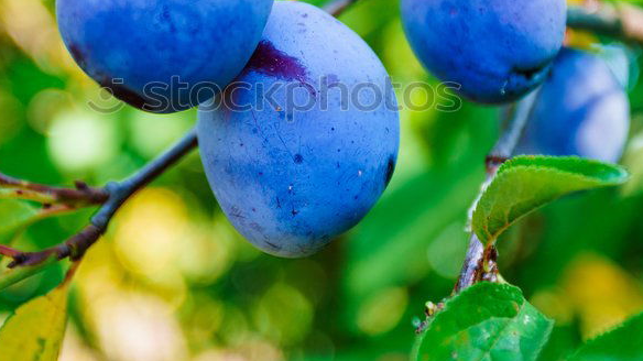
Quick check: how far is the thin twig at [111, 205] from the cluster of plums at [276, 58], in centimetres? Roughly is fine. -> 4 cm
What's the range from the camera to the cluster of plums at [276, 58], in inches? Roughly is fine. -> 7 in
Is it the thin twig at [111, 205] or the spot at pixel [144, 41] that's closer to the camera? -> the spot at pixel [144, 41]
